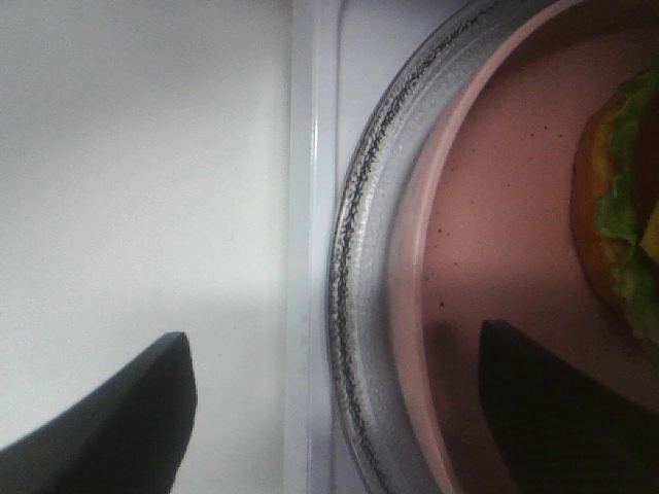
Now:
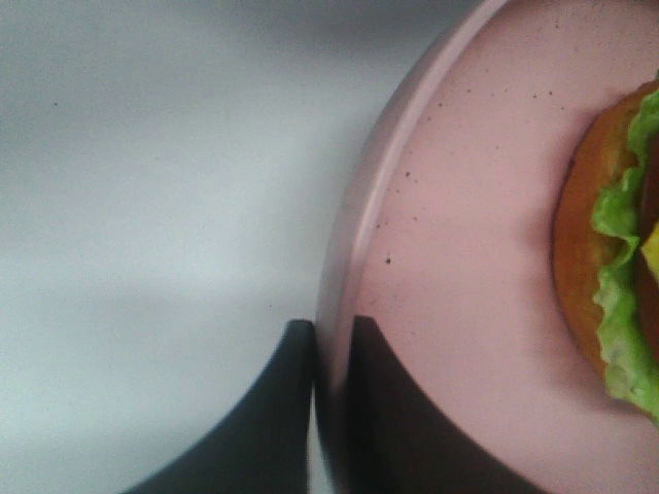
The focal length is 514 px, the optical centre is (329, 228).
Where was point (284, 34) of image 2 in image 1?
[5, 168]
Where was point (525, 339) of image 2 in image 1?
out of view
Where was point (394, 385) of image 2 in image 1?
on the gripper
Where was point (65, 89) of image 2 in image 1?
out of view
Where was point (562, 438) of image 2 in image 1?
out of view
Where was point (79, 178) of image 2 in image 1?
out of view
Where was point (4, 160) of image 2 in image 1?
out of view
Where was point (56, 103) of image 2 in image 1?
out of view
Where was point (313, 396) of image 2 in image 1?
on the gripper
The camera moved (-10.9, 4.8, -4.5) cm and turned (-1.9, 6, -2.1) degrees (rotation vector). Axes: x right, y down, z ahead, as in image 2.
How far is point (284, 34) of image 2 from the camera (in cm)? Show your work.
Match in image 1: (5, 168)
Lens distortion: small
Corrected for the turn = (5, 168) rotated by (1.9, -6, 2.1) degrees = (-75, 131)
Disparity in x = -75 - 284 = -359 px
Pixels from centre = -75 - 329 = -404 px
Depth = (focal length * move right - pixels from centre * move ahead) / disparity = (514 * (-10.9) - (-404) * (-4.5)) / (-359) = (-5602.6 - 1818) / (-359) = -7420.6 / (-359) = 20.7 cm
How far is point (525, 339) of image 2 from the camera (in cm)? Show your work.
Match in image 1: out of view, so can't triangulate
Estimated depth ~ 14.5 cm
